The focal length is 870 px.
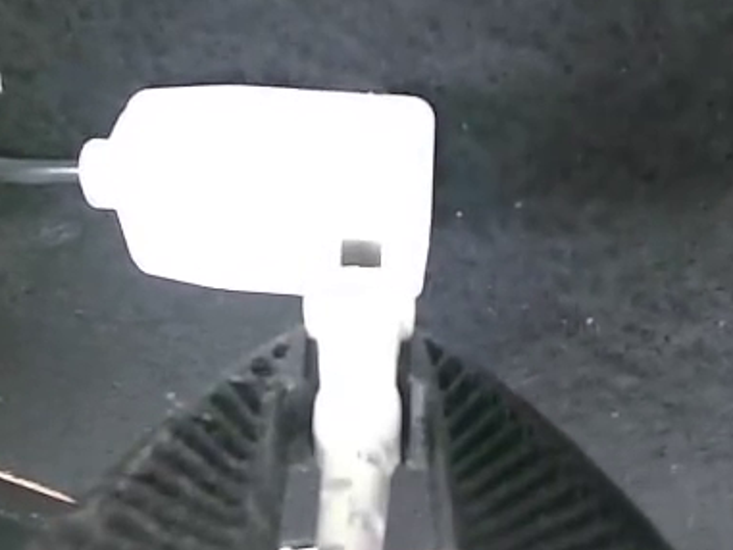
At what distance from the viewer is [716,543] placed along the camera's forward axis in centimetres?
22.2

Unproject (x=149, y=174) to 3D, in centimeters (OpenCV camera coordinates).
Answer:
(-3.2, -1.5, 12.9)

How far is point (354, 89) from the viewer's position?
134mm

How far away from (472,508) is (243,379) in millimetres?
37

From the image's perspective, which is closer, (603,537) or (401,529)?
(603,537)

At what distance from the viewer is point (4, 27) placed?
0.134 metres

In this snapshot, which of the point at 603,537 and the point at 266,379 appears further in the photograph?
the point at 266,379

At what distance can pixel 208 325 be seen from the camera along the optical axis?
181 millimetres

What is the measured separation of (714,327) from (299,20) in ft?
0.317

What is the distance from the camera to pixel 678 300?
0.522 ft

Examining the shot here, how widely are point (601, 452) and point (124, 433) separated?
0.370 feet

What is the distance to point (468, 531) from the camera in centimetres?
9.3

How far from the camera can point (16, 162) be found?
0.153 metres

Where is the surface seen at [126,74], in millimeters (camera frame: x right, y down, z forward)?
(-37, -31, 137)

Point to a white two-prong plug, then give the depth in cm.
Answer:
[360,431], 12.3 cm

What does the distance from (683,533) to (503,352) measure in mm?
84

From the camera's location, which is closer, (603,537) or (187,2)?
(603,537)

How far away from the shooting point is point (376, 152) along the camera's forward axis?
0.123 m

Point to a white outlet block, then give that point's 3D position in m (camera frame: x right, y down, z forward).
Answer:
(278,189), at (-0.013, -0.012, 0.125)
